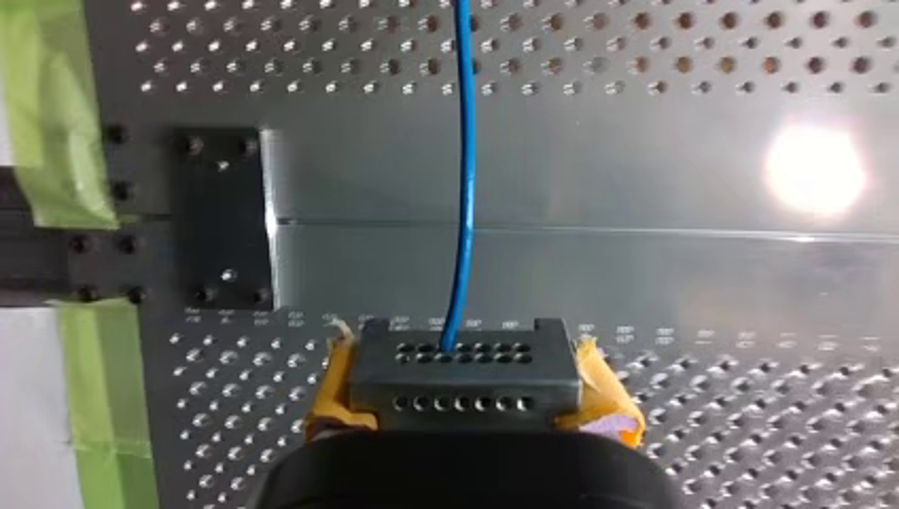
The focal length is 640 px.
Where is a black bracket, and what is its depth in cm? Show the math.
Position in the image: (219, 196)
Endpoints: (215, 128), (227, 308)
Size in pixels = √((227 - 215)² + (308 - 128)²) = 180 px
Physical size ≈ 9.7 cm
Depth = focal length · physical size / size in pixels = 640 · 9.7 / 180 = 34.5 cm
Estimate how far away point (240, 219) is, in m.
0.344
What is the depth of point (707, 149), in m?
0.311
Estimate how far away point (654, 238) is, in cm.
32.4
